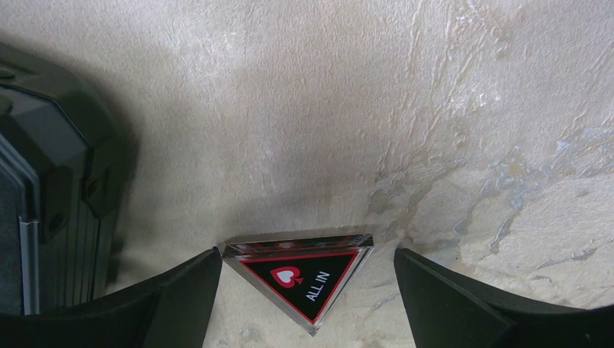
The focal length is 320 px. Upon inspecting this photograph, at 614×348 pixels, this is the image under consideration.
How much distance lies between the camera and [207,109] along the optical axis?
0.12m

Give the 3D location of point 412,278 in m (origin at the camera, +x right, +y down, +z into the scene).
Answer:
(0.039, 0.039, 0.123)

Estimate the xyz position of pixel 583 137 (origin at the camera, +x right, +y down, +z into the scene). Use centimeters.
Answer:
(10.5, -1.6, 12.1)

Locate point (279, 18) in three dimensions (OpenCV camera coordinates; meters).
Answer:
(-0.011, -0.054, 0.106)

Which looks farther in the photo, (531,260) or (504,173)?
(531,260)

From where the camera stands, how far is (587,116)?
11.7 cm

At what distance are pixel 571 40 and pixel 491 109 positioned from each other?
31 millimetres

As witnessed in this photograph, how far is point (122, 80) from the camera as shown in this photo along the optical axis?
0.12 m

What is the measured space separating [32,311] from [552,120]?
0.20 m

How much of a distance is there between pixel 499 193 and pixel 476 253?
0.111ft

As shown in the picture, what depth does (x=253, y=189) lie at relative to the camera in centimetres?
13.8

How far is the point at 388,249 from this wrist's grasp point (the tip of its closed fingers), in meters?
0.04

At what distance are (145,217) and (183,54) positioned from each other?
0.08m

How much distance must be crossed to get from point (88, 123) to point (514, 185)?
6.31 inches

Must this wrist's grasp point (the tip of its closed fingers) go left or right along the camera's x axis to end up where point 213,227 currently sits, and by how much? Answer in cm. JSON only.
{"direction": "left", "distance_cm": 4.5}

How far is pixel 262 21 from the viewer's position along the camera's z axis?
0.348 feet

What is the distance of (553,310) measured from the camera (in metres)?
0.07

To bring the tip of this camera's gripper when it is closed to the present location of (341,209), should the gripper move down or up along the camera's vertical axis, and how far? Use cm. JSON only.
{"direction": "up", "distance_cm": 2.2}

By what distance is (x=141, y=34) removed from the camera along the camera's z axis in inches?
4.32

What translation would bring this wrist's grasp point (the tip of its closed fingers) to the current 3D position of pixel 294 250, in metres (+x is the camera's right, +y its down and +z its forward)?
(-0.006, -0.002, 0.001)

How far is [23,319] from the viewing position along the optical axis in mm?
45

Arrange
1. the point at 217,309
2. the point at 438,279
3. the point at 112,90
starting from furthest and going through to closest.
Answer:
the point at 217,309, the point at 112,90, the point at 438,279

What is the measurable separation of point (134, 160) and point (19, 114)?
57mm

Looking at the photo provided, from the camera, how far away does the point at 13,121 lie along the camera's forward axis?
0.250 feet

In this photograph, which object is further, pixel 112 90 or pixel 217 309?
pixel 217 309

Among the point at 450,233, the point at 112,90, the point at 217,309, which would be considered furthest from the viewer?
the point at 217,309

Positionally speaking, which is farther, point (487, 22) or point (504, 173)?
point (504, 173)
